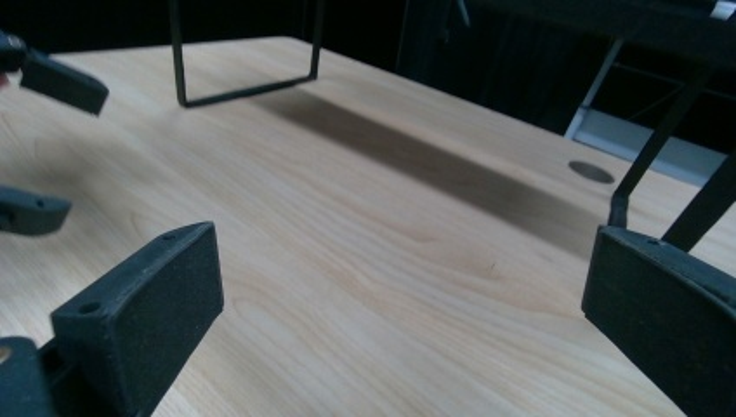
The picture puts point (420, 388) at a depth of 179 mm.
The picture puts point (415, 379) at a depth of 181 mm.
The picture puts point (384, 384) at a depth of 178 mm.
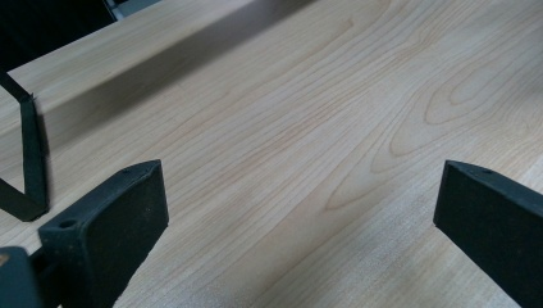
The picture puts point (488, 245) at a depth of 77 mm.
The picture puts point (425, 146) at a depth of 232 mm.
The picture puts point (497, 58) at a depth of 279 mm.
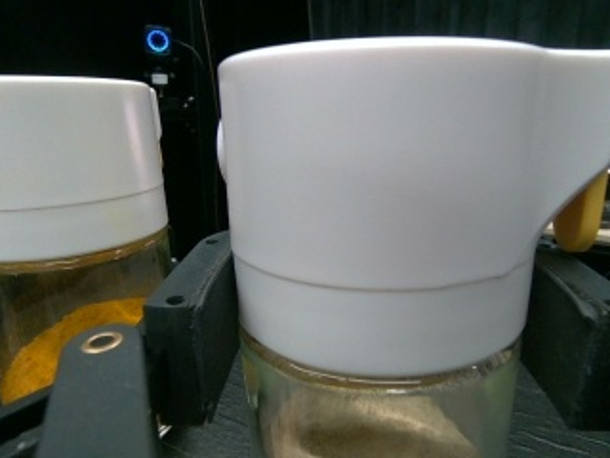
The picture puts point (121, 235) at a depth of 128 mm.
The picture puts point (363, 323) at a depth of 62 mm.
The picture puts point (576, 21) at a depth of 1736 mm.
